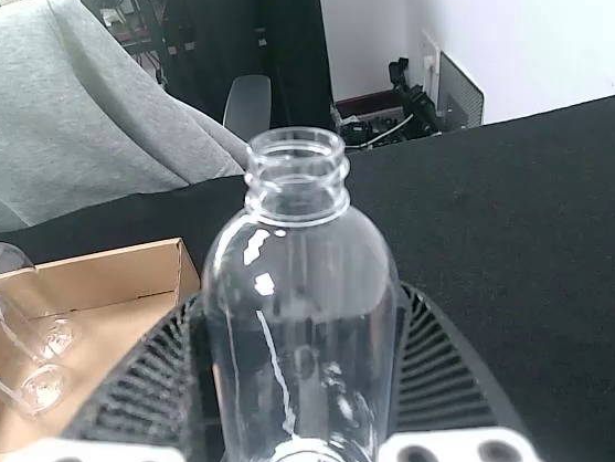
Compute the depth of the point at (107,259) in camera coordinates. roughly 0.370 m
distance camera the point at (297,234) roughly 0.103 m
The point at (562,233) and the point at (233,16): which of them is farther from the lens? the point at (233,16)
